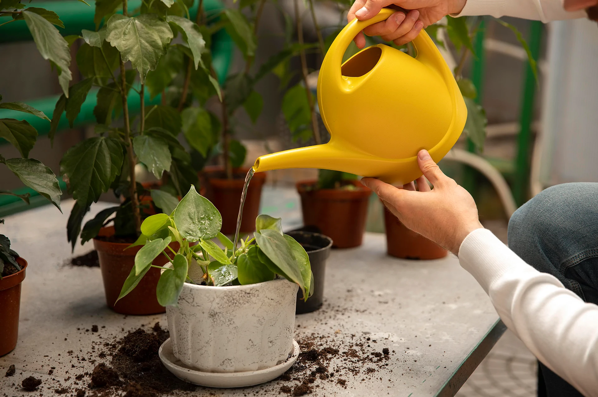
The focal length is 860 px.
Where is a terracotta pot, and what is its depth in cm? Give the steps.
Location: (120, 273)
Edge pixels: (100, 230), (150, 313)
Apparent span = sqrt((150 - 100)^2 + (313 - 230)^2) = 97 px
Physical span: about 13.4 cm
Distance = focal length * physical span / apparent span = 860 * 13.4 / 97 = 118.8 cm
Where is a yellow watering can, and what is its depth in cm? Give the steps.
Location: (380, 109)
Edge pixels: (254, 170), (450, 73)
Apparent span = sqrt((450 - 254)^2 + (170 - 73)^2) = 219 px
Physical span: about 25.5 cm
Distance = focal length * physical span / apparent span = 860 * 25.5 / 219 = 100.1 cm
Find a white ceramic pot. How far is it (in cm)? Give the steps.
Location: (233, 325)
Edge pixels: (171, 333), (294, 318)
Apparent span = sqrt((294 - 171)^2 + (333 - 318)^2) = 124 px
Physical span: about 14.1 cm
Distance = focal length * physical span / apparent span = 860 * 14.1 / 124 = 97.8 cm
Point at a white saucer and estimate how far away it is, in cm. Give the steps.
Location: (222, 377)
Edge pixels: (163, 363), (283, 372)
Apparent span = sqrt((283 - 163)^2 + (372 - 363)^2) = 120 px
Physical span: about 13.9 cm
Distance = focal length * physical span / apparent span = 860 * 13.9 / 120 = 99.6 cm
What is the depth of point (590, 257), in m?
1.006
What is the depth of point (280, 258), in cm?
93.9
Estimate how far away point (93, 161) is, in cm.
107.7
